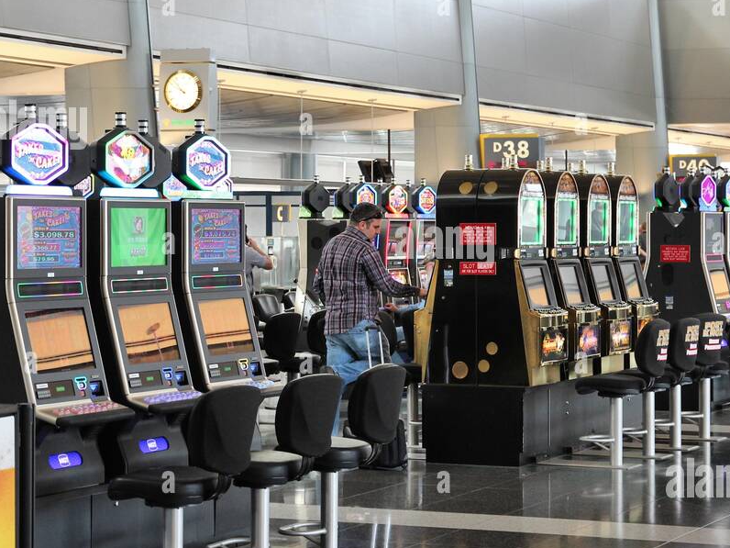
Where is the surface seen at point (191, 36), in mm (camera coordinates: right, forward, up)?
(-1841, 15014, 2523)

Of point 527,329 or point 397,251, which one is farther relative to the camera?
point 397,251

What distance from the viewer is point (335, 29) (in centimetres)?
1723

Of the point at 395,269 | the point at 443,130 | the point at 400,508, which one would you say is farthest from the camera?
the point at 443,130

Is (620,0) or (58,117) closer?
(58,117)

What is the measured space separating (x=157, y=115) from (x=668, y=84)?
14602 mm

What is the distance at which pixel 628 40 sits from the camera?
2475 centimetres

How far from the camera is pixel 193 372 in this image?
6.99m

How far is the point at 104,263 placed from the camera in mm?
6640

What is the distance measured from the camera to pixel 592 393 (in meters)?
10.6

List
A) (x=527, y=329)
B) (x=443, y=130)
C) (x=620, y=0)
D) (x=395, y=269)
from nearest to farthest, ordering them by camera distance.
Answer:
(x=527, y=329)
(x=395, y=269)
(x=443, y=130)
(x=620, y=0)

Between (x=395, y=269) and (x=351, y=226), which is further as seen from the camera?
(x=395, y=269)

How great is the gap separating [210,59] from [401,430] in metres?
5.09

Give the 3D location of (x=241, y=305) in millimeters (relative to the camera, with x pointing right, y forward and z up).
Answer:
(-642, 7344, -163)

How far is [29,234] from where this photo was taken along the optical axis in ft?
20.7

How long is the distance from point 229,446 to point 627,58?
1997cm

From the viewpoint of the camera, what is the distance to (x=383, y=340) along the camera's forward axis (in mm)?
9301

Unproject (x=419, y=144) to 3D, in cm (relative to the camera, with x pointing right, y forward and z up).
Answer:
(79, 2027, 187)

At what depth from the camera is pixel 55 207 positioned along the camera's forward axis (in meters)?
6.44

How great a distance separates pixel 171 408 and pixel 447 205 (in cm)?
393

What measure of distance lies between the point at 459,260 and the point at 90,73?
6.11 m

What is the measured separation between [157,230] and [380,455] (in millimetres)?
3094

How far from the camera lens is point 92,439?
647cm
